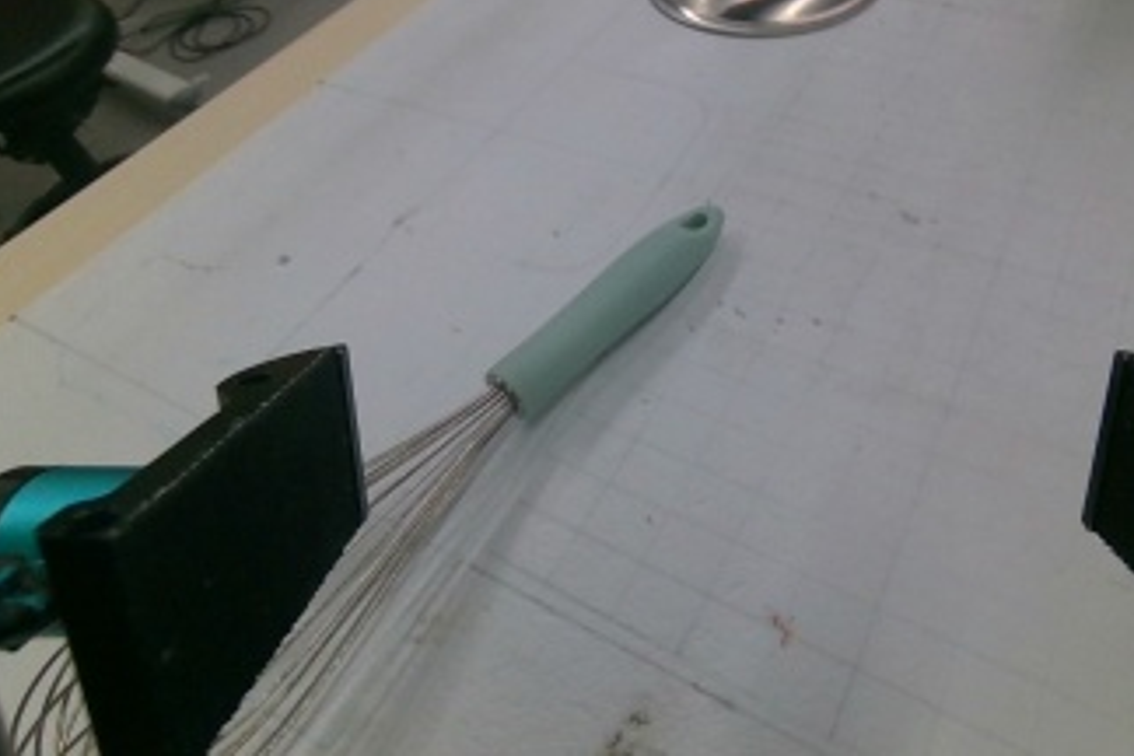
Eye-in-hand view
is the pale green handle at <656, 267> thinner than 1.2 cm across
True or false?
false
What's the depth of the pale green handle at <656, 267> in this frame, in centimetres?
roughly 29.9 cm
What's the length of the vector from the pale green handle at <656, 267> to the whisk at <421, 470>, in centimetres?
roughly 11.6 cm
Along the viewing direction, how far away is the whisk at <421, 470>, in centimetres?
roughly 27.2 cm
